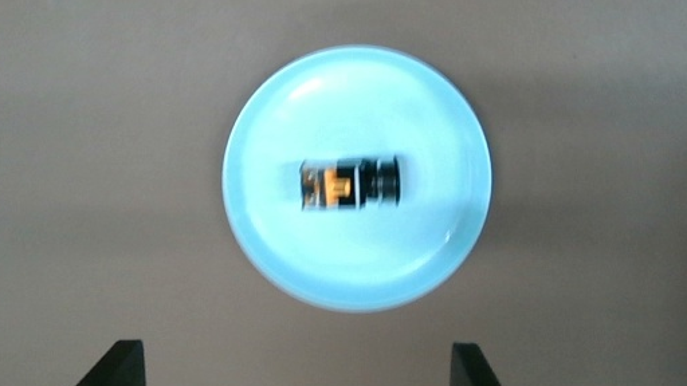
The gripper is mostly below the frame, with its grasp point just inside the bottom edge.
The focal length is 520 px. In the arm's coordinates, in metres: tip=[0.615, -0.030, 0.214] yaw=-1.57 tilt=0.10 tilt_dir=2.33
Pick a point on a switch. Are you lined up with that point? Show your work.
Switch: at (349, 184)
Where the gripper would land: (337, 214)
Gap right in the picture ≈ 0.010 m
Gap up in the picture ≈ 0.028 m
Picture right, in the arm's axes = (cos(yaw), sin(yaw)) = (cos(-1.57), sin(-1.57)) = (0.001, -1.000)
Picture up, in the arm's axes = (-sin(yaw), cos(yaw)) = (1.000, 0.001)
Move = gap right × picture right + gap up × picture up = 0.010 × (0.001, -1.000) + 0.028 × (1.000, 0.001) = (0.028, -0.010) m
New position = tip + move = (0.615, -0.030) + (0.028, -0.010) = (0.643, -0.040) m
Distance to move = √(0.028² + (-0.010)²) = 0.030 m
Lined up (within 0.02 m)? 0.030 ≥ 0.02, so no
